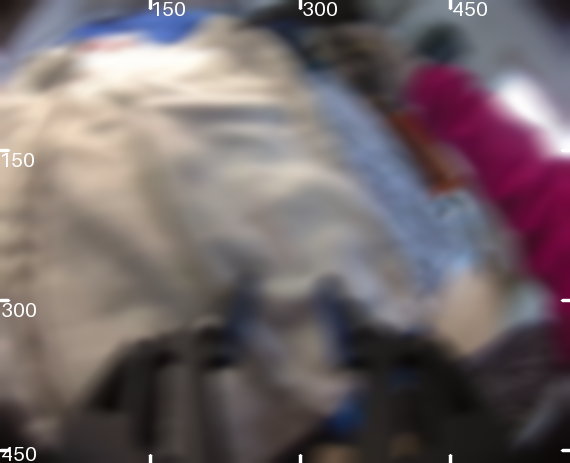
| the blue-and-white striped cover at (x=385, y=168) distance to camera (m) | 0.31 |
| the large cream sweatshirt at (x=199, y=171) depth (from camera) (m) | 0.14 |
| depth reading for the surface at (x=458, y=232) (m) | 1.31 |
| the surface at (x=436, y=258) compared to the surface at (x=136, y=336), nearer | surface at (x=136, y=336) |
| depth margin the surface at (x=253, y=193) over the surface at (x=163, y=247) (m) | 0.05 |
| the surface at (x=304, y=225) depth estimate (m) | 0.17 |
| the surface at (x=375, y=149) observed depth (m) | 0.33 |
